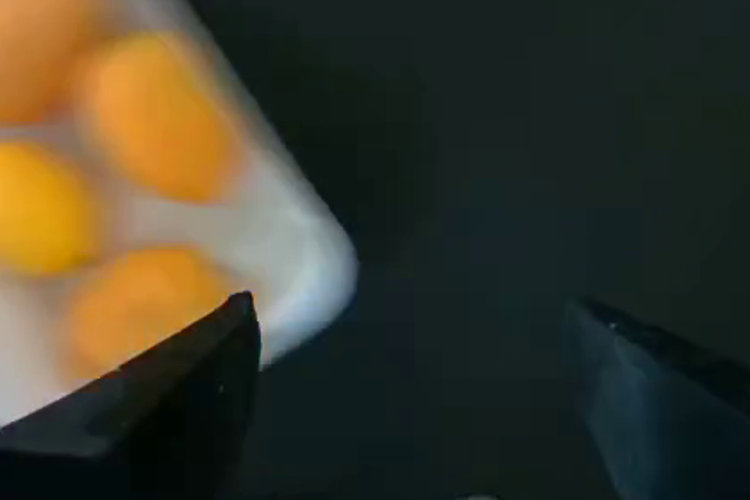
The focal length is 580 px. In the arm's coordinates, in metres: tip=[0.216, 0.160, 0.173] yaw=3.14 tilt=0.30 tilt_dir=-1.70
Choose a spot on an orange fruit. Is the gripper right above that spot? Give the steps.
Orange fruit: at (156, 118)
Where the gripper would land: (369, 240)
Error right in the image: about -0.087 m
Error up in the image: about 0.054 m
Image right, in the arm's axes = (cos(yaw), sin(yaw)) = (cos(3.14), sin(3.14)) = (-1.000, 0.002)
Image up, in the arm's axes = (-sin(yaw), cos(yaw)) = (-0.002, -1.000)
Move = error right * image right + error up * image up = -0.087 * (-1.000, 0.002) + 0.054 * (-0.002, -1.000) = (0.087, -0.054) m
Goal = tip + move = (0.216, 0.160) + (0.087, -0.054) = (0.303, 0.106) m
Length of the move = sqrt(0.087^2 + (-0.054)^2) = 0.102 m
Lined up (within 0.02 m)? 0.102 >= 0.02, so no
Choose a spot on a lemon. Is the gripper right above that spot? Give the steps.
Lemon: at (13, 193)
Where the gripper would land: (369, 240)
Error right in the image: about -0.147 m
Error up in the image: about 0.025 m
Image right, in the arm's axes = (cos(yaw), sin(yaw)) = (cos(3.14), sin(3.14)) = (-1.000, 0.002)
Image up, in the arm's axes = (-sin(yaw), cos(yaw)) = (-0.002, -1.000)
Move = error right * image right + error up * image up = -0.147 * (-1.000, 0.002) + 0.025 * (-0.002, -1.000) = (0.147, -0.025) m
Goal = tip + move = (0.216, 0.160) + (0.147, -0.025) = (0.363, 0.135) m
Length of the move = sqrt(0.147^2 + (-0.025)^2) = 0.149 m
Lined up (within 0.02 m)? 0.149 >= 0.02, so no
